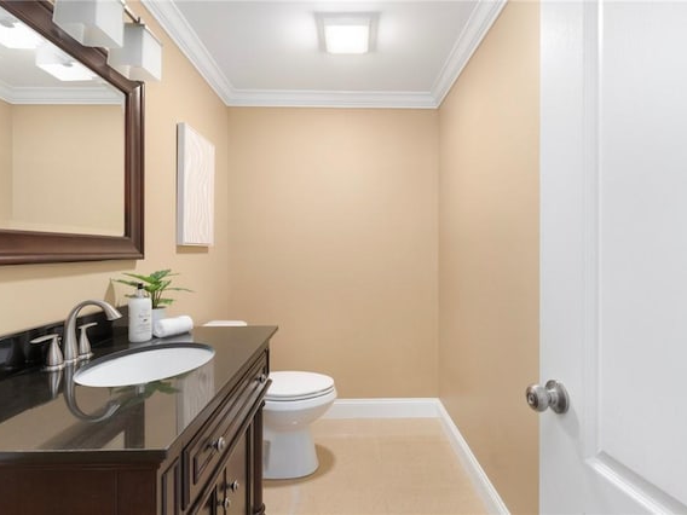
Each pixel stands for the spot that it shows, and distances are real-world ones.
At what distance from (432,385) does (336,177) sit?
5.52ft

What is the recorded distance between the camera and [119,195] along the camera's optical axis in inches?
62.4

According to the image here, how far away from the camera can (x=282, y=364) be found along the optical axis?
2.99 m

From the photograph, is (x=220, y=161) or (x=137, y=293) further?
(x=220, y=161)

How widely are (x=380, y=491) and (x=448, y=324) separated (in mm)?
1117

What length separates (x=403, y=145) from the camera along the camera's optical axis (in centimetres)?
299

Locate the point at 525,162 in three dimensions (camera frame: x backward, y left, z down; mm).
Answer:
(-1541, -694, -362)

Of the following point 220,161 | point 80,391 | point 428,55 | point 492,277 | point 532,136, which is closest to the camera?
point 80,391

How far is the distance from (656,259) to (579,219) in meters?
0.17

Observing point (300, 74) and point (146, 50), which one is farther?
point (300, 74)

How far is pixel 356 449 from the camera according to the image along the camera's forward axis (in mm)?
2534

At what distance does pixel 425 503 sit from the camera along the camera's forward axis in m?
1.99

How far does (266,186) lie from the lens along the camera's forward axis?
299cm

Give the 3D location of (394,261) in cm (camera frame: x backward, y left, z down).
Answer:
(-299, -38, 3)

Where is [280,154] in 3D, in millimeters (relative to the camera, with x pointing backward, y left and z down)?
(-2983, 459, -751)

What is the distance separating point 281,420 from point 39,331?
1.24 meters

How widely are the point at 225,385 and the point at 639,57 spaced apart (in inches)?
41.2

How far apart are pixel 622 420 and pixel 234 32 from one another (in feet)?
7.65

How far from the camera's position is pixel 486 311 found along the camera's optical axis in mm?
1973

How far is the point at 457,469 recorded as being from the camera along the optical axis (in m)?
2.28

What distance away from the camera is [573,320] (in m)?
0.71

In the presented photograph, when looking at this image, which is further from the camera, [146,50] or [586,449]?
[146,50]

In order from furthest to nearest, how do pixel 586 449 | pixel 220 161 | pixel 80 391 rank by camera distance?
1. pixel 220 161
2. pixel 80 391
3. pixel 586 449
